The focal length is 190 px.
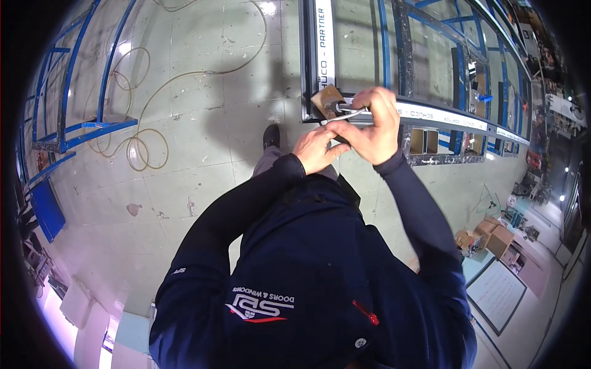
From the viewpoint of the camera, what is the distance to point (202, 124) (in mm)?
1097

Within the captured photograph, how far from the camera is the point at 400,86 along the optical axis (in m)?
0.521

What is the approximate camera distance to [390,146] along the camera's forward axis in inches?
10.27

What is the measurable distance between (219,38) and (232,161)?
2.966ft

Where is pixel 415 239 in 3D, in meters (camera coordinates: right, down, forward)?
(0.213, 0.106, 0.312)

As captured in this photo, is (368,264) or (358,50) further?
(358,50)

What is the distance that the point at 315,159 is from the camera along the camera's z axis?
1.291 feet

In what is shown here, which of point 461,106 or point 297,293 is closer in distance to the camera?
point 297,293

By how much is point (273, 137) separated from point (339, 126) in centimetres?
102.9

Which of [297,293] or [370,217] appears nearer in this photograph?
[297,293]

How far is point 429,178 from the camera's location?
1.819m

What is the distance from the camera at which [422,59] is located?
1.238 meters

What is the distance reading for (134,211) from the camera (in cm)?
115.5

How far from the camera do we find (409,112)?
1.535ft

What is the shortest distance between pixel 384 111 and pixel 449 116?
0.535 metres

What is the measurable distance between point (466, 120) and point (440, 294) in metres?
0.754

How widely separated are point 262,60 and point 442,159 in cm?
120.6

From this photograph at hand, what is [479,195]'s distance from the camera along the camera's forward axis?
2.371 meters

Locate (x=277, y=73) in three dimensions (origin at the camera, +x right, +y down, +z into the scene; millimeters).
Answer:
(-180, -740, 1102)

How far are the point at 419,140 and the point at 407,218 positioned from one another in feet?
1.511

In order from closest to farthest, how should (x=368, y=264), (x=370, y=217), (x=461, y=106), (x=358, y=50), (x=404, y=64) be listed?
(x=368, y=264), (x=404, y=64), (x=461, y=106), (x=358, y=50), (x=370, y=217)

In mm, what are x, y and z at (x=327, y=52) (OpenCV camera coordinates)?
(52, -310, 363)

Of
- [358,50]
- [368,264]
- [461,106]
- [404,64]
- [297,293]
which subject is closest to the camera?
[297,293]
